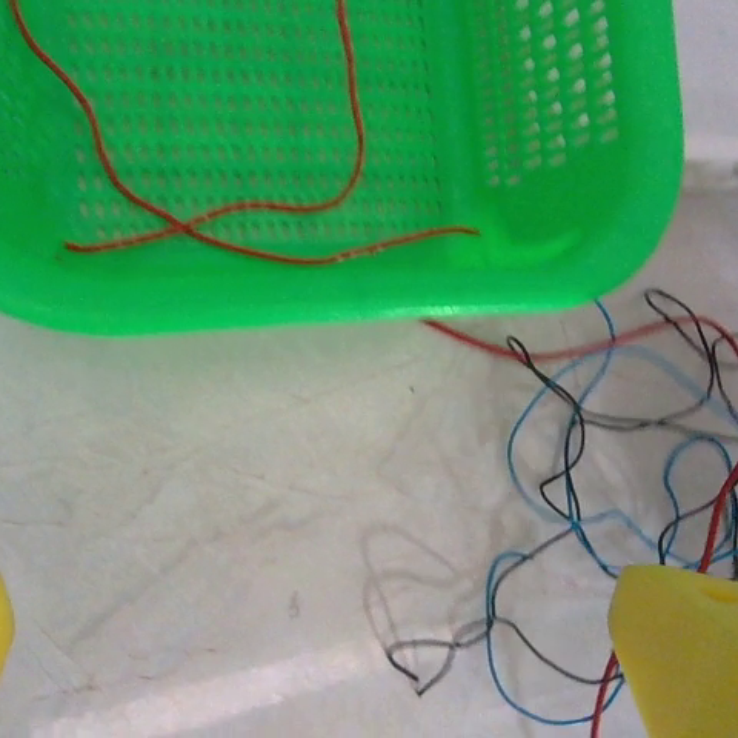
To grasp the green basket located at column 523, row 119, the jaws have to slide right.
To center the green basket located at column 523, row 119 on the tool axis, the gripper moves 4 in right and 2 in up.
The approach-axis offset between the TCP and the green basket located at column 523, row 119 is 9 in.
